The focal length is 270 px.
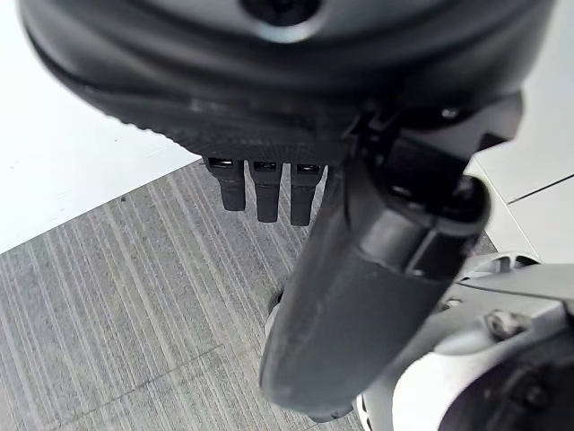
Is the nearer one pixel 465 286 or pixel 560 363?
pixel 560 363

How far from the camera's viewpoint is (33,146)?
17.61 inches

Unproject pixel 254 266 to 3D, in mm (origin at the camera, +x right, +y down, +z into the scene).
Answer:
(-111, 96, 659)

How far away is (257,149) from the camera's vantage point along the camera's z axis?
0.244 feet

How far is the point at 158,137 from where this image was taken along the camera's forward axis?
22.31 inches

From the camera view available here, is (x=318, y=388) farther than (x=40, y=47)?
Yes

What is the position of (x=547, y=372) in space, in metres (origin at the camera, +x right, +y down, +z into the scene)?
(0.067, 0.039, 0.073)

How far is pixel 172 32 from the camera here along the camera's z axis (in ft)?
0.142

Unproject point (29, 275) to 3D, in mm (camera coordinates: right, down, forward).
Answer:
(-658, 118, 655)

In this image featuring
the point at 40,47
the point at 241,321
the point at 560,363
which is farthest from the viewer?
the point at 241,321

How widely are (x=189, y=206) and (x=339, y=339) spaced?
2.231 feet

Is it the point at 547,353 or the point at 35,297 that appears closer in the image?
the point at 547,353

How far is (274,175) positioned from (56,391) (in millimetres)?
839

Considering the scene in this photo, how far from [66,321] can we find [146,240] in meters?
0.259

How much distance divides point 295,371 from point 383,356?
2.8cm

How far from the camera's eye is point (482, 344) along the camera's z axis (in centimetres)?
9.1

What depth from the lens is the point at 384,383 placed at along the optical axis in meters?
0.111

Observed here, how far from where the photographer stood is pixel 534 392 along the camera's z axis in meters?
0.071

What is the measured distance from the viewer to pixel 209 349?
63.1 cm

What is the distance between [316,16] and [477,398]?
0.346ft

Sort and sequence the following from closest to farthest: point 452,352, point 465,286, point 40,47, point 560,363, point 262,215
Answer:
1. point 40,47
2. point 560,363
3. point 452,352
4. point 465,286
5. point 262,215

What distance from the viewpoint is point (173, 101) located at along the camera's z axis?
0.053 metres

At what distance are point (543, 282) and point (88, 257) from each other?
0.828 meters
